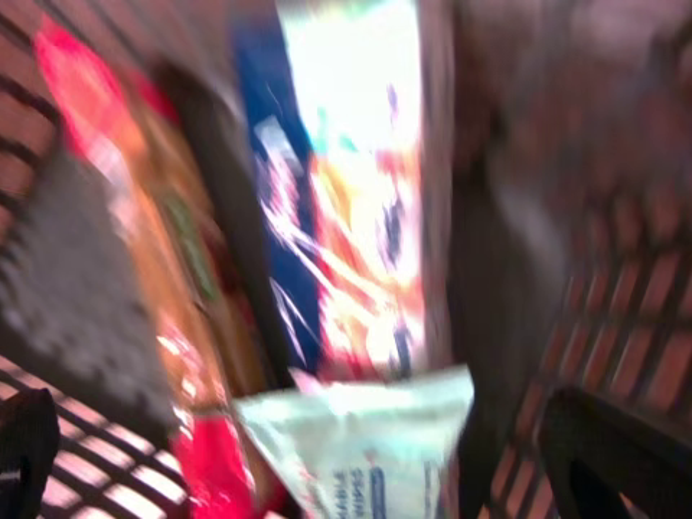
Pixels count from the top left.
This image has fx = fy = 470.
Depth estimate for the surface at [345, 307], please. ~197 mm
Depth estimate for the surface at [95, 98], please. ~265 mm
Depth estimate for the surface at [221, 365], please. ~247 mm
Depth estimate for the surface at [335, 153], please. ~178 mm
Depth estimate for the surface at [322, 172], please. ~182 mm
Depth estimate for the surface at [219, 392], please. ~240 mm
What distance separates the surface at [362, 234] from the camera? ~185 mm
